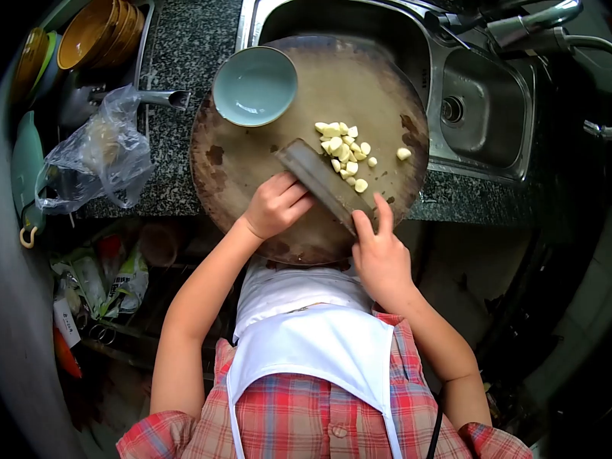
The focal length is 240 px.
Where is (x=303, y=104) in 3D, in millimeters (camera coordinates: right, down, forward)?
(-8, -192, 326)

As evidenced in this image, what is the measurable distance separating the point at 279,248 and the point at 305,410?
0.292 metres

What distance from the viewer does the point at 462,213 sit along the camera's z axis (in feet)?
1.447

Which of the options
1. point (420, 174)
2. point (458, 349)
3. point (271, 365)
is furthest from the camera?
point (420, 174)

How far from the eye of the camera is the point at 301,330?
0.214m

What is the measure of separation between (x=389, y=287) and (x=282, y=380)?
7.05 inches

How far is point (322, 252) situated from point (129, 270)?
39.43 inches

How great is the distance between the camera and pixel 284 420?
0.144 m

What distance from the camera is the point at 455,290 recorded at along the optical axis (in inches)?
39.36

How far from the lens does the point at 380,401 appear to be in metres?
0.158

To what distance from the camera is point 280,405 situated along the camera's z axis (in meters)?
0.156

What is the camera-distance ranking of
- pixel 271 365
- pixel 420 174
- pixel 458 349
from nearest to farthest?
pixel 271 365 → pixel 458 349 → pixel 420 174

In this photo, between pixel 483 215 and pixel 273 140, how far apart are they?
0.492 meters

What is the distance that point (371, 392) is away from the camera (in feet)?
0.541

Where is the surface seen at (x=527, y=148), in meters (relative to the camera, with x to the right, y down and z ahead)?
(0.566, -0.223, 0.379)

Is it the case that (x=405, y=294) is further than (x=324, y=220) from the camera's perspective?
No

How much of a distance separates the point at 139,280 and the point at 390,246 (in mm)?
1074

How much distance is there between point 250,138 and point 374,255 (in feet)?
0.827

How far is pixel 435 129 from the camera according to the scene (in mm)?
383

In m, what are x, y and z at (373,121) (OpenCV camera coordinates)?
(0.103, -0.172, 0.335)

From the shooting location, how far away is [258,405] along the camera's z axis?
0.521ft

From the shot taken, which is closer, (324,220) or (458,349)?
(458,349)

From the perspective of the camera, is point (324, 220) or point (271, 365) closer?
point (271, 365)
